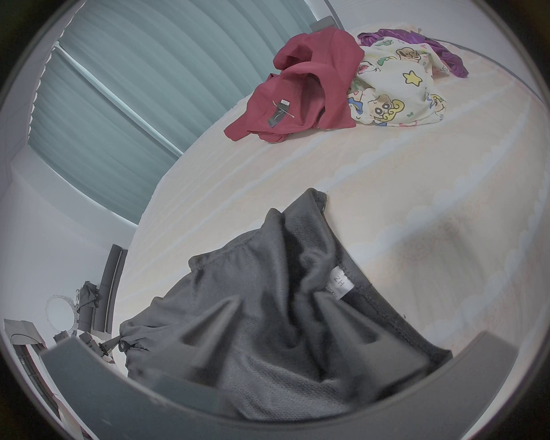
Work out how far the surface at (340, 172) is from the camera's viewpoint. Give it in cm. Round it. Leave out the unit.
14
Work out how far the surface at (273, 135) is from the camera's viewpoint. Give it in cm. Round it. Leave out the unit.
23
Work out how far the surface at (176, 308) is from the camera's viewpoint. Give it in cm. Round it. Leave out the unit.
19
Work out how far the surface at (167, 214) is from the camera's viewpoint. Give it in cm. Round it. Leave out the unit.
44
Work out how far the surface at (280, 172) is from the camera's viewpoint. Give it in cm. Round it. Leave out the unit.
20
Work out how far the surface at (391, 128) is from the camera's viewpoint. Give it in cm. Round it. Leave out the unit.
13
